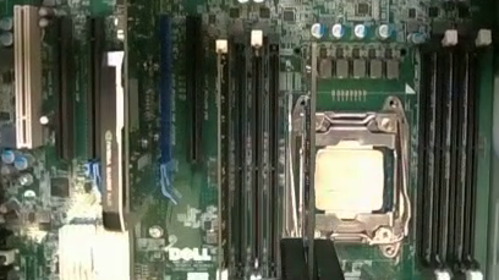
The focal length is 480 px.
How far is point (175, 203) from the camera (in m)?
0.305
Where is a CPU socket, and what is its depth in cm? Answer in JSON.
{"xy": [357, 176], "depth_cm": 29.8}
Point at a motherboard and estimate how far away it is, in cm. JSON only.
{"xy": [191, 106], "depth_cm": 30.0}
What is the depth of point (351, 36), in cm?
29.9
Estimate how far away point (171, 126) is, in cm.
30.3
